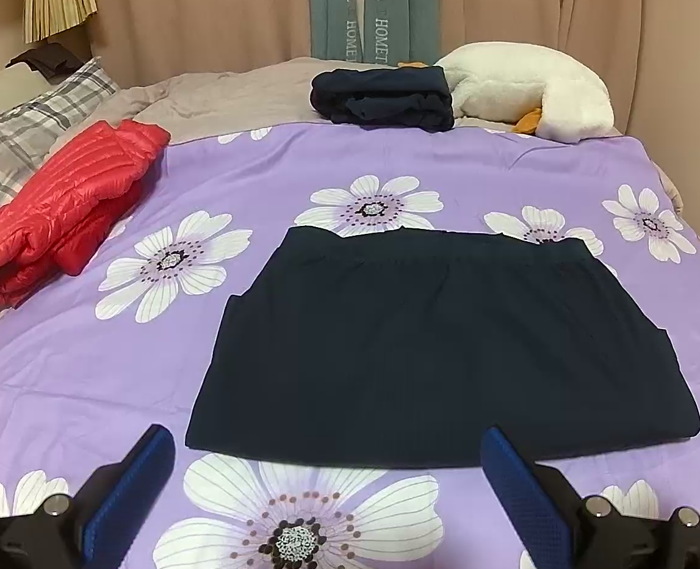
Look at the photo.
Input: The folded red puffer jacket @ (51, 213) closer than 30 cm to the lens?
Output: no
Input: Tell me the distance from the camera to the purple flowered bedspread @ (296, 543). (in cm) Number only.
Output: 25.0
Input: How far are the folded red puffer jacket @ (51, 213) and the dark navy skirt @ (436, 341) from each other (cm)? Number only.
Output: 65.9
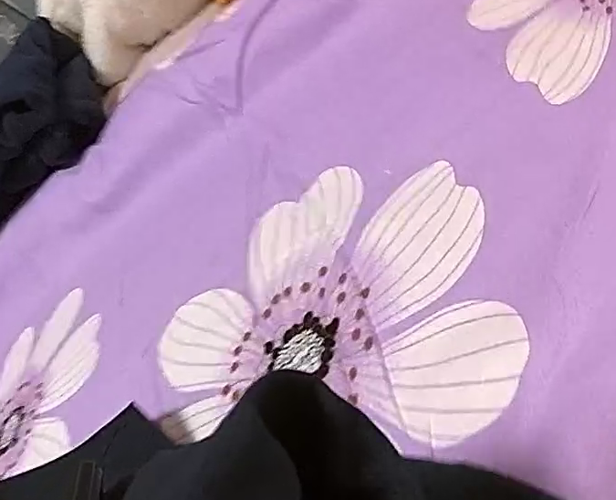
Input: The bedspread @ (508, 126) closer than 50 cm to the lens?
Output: yes
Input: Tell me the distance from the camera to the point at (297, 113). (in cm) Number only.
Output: 43.7
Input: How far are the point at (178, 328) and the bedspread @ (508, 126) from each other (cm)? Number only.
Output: 24.4
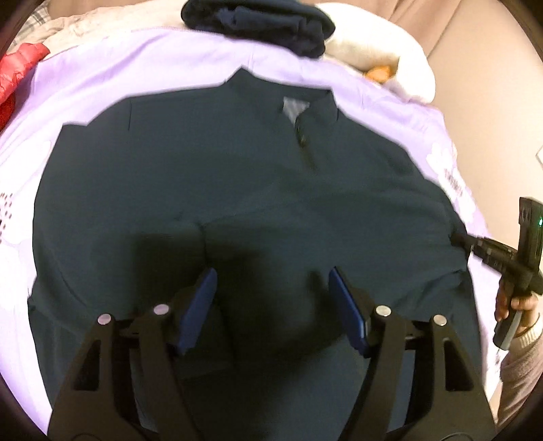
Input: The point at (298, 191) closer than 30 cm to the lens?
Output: yes
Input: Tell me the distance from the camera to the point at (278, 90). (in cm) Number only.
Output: 26.3
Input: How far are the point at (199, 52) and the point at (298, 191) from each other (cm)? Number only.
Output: 30.1
